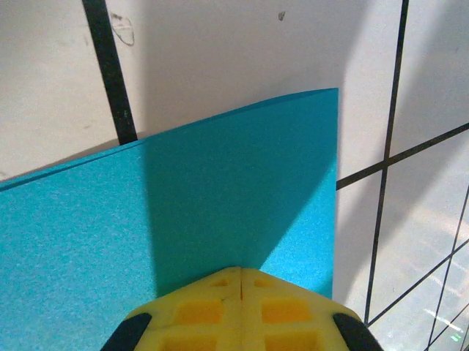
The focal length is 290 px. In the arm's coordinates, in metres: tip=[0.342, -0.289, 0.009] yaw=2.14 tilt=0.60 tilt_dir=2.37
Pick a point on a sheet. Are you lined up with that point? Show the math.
Sheet: pixel (220, 212)
Spot straight below the gripper: (236, 282)
Error right in the image ≈ -0.007 m
Error up in the image ≈ 0.028 m
Image right, in the arm's axes = (cos(yaw), sin(yaw)) = (cos(2.14), sin(2.14)) = (-0.539, 0.842)
Image up, in the arm's axes = (-sin(yaw), cos(yaw)) = (-0.842, -0.539)
Move = error right · image right + error up · image up = -0.007 · (-0.539, 0.842) + 0.028 · (-0.842, -0.539) = (-0.020, -0.021) m
New position = tip + move = (0.342, -0.289) + (-0.020, -0.021) = (0.322, -0.310) m
Distance to move = √((-0.020)² + (-0.021)²) = 0.029 m
Lined up (within 0.02 m)? 0.029 ≥ 0.02, so no
